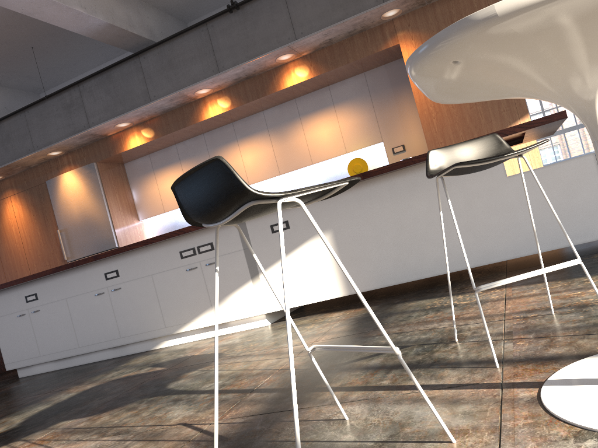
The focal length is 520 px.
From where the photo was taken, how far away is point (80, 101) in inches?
263

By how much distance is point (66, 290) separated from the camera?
193 inches

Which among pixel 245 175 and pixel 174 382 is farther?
pixel 245 175

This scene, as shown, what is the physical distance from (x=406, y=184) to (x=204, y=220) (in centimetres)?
259

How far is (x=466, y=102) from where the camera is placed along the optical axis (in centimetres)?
159

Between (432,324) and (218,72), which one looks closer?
(432,324)

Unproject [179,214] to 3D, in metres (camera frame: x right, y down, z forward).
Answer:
(-2.14, -0.32, 7.82)

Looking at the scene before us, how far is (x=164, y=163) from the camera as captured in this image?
7555mm

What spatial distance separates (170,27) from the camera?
22.4ft

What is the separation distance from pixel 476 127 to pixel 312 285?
2.74m

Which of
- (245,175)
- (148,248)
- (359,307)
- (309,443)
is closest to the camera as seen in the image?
(309,443)

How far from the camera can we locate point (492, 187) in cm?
352

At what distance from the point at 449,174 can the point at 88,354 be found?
13.9ft

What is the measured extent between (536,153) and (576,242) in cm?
222

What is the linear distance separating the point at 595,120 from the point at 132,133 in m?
6.69

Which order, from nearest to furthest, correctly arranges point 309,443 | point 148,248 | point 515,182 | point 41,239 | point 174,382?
point 309,443 < point 174,382 < point 515,182 < point 148,248 < point 41,239

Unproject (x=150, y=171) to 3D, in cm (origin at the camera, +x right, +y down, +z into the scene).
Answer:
(-251, -95, 764)

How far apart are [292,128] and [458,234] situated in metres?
5.17

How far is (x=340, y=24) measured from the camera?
546 cm

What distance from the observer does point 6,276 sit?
809cm

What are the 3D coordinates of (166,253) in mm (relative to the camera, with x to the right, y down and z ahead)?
(-1343, 158, 4485)

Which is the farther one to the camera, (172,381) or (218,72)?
(218,72)

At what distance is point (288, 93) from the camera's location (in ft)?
21.3
